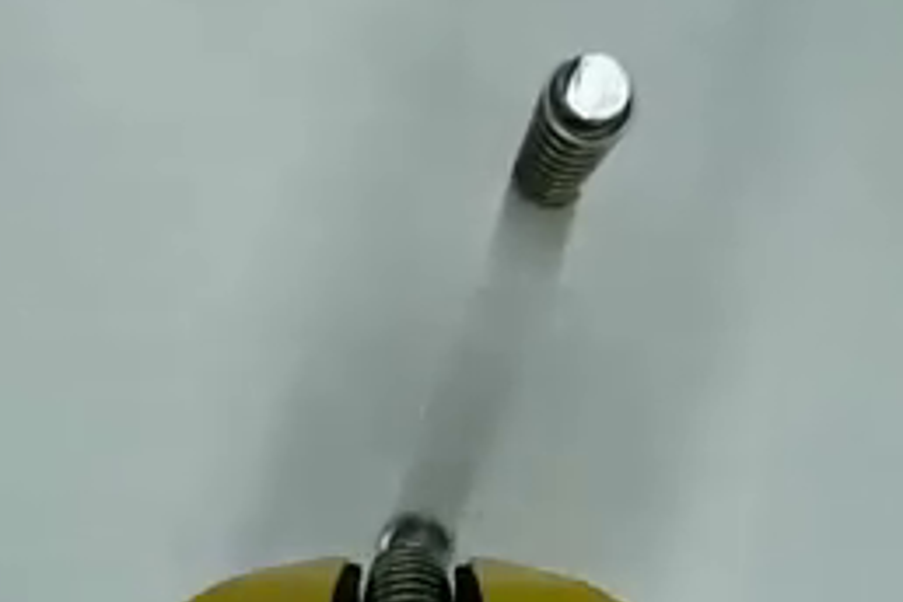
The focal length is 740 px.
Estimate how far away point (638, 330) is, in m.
0.162
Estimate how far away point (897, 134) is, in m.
0.164
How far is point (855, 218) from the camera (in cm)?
16.1
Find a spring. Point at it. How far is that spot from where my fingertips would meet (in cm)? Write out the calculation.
Where the fingertips would meet: at (416, 582), depth ≈ 12.5 cm
Spring: at (586, 106), depth ≈ 11.1 cm
Ahead = object depth − fingertip depth = 11.1 − 12.5 = -1.4 cm
Right of the fingertips ≈ 2.6 cm
Down from the fingertips ≈ -8.3 cm
Distance = √(ahead² + right² + down²) = √((-1.4)² + 2.6² + (-8.3)²) = 8.8 cm
